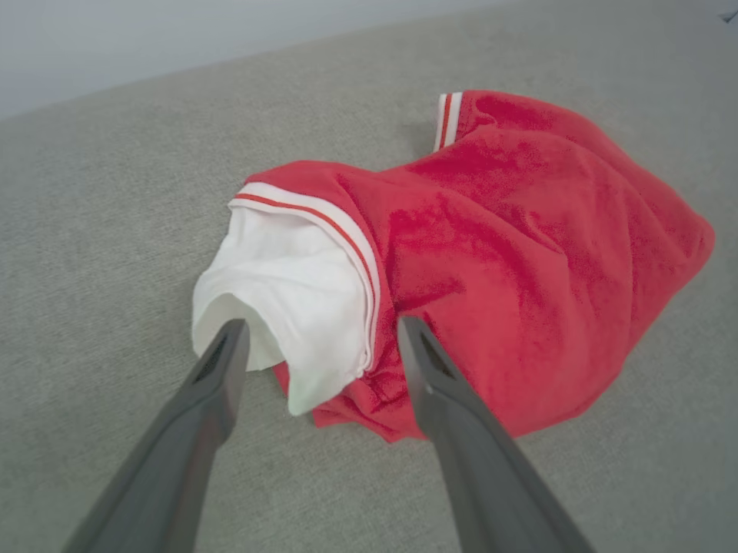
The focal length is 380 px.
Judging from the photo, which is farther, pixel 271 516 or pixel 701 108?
pixel 701 108

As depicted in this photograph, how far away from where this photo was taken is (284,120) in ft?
0.897

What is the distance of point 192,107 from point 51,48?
0.215m

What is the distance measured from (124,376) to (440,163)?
21.5cm

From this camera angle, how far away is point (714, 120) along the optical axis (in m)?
0.373

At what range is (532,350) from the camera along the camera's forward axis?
180mm

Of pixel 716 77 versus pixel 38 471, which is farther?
pixel 716 77

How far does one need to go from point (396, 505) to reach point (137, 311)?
0.173 meters

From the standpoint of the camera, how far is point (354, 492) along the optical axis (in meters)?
0.193

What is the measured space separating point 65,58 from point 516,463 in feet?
1.660

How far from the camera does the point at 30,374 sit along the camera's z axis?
0.585ft

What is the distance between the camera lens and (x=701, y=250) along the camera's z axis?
0.748 feet

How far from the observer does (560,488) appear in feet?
0.711

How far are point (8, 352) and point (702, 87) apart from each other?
620mm

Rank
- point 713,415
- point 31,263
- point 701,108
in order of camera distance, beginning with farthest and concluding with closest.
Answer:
point 701,108 > point 713,415 > point 31,263

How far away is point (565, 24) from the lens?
1.315ft

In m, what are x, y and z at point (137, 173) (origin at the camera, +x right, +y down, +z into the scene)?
(-0.155, -0.070, 0.237)

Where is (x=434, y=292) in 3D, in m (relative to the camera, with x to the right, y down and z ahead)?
(0.030, 0.007, 0.181)

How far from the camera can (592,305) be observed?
198 mm

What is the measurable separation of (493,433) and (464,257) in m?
0.125

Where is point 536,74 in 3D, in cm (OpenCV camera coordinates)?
(14.9, -18.2, 34.5)

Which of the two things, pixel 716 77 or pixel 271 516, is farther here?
pixel 716 77

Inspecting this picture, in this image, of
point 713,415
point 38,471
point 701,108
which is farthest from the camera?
point 701,108
